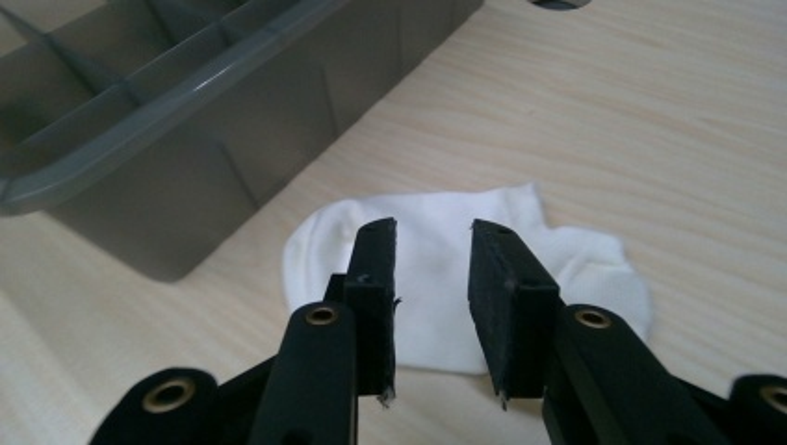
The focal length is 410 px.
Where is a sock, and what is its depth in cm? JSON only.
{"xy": [594, 269], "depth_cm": 17.1}
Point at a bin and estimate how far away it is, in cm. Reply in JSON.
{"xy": [186, 84], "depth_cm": 13.2}
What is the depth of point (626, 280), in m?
0.167
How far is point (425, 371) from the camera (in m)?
0.154
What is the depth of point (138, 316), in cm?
17.5
